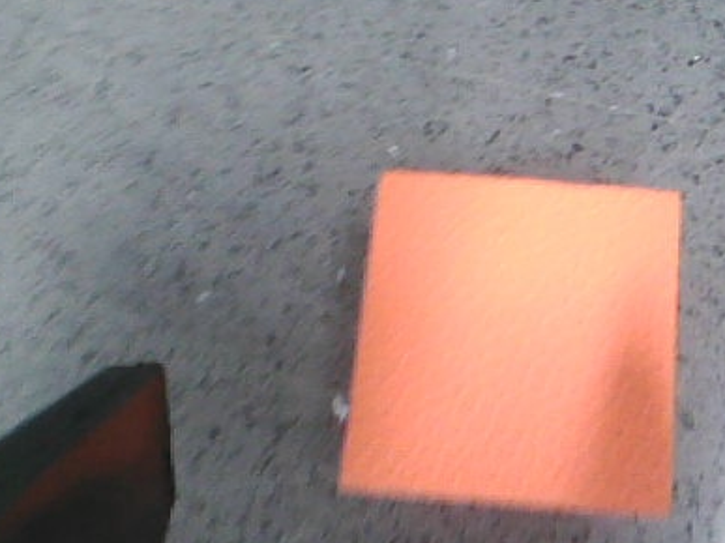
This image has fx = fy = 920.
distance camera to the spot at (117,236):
10 inches
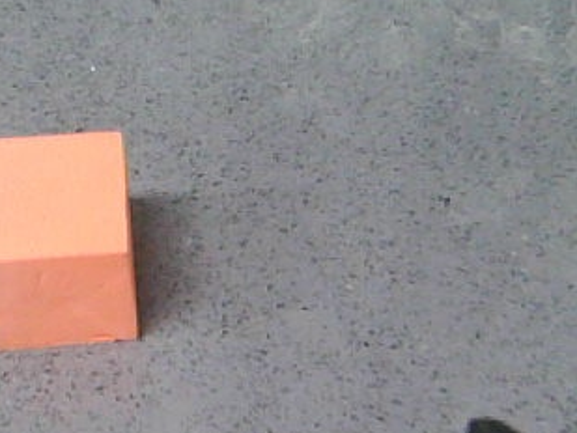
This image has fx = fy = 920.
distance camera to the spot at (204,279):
15 inches
